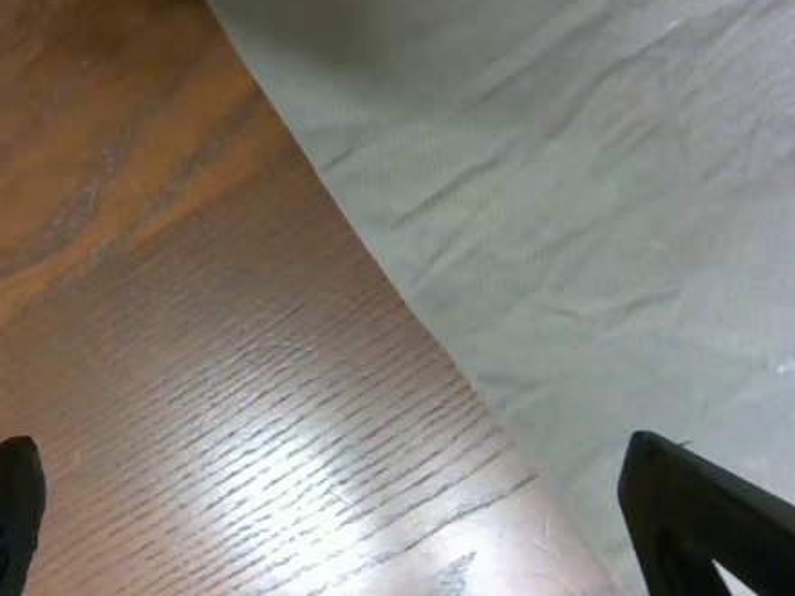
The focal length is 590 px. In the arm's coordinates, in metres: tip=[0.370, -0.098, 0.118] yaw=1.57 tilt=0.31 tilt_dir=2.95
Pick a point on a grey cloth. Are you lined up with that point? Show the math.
Grey cloth: pixel (598, 120)
Spot straight below the gripper: (309, 321)
Error right in the image ≈ 0.095 m
Error up in the image ≈ 0.070 m
Image right, in the arm's axes = (cos(yaw), sin(yaw)) = (cos(1.57), sin(1.57)) = (0.001, 1.000)
Image up, in the arm's axes = (-sin(yaw), cos(yaw)) = (-1.000, 0.001)
Move = error right * image right + error up * image up = 0.095 * (0.001, 1.000) + 0.070 * (-1.000, 0.001) = (-0.070, 0.095) m
Target = tip + move = (0.370, -0.098) + (-0.070, 0.095) = (0.300, -0.003) m
Length of the move = sqrt((-0.070)^2 + 0.095^2) = 0.118 m
Lined up (within 0.02 m)? 0.118 >= 0.02, so no
